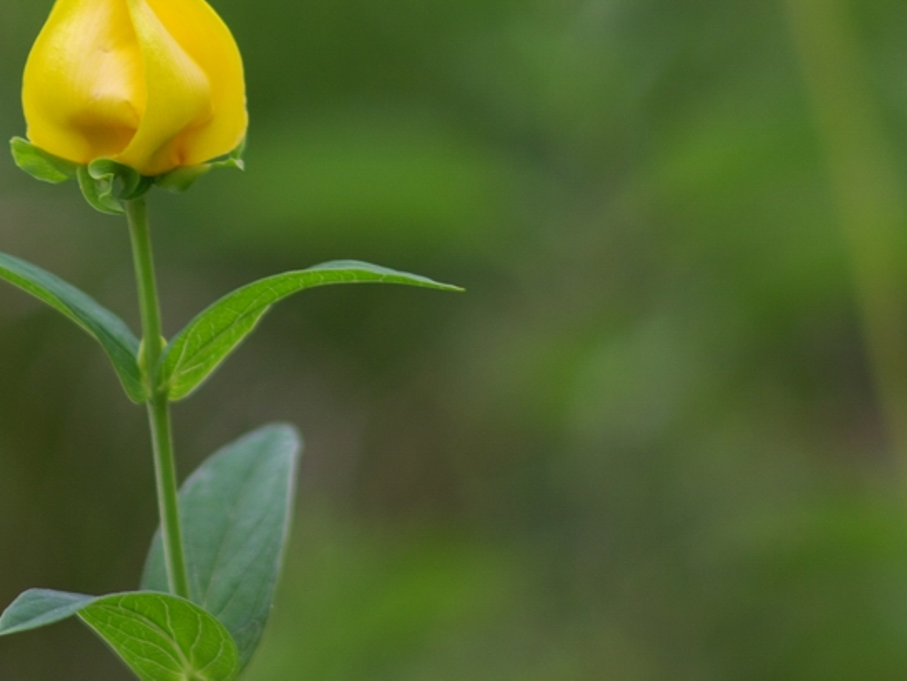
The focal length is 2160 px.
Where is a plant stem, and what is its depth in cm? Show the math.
Pixel: (158, 398)
Edges: (135, 198), (178, 595)
Apparent span = sqrt((178 - 135)^2 + (595 - 198)^2) = 399 px
Real span ≈ 3.3 cm
Distance = focal length * real span / apparent span = 2160 * 3.3 / 399 = 17.9 cm
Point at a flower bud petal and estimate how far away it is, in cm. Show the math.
Pixel: (133, 72)
Edges: (42, 27), (245, 129)
Apparent span = sqrt((245 - 42)^2 + (129 - 27)^2) = 227 px
Real span ≈ 1.8 cm
Distance = focal length * real span / apparent span = 2160 * 1.8 / 227 = 17.1 cm
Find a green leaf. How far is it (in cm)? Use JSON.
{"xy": [24, 280], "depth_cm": 17.0}
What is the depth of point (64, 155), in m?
0.18
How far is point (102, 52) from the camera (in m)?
0.17
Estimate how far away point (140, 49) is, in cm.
17.3
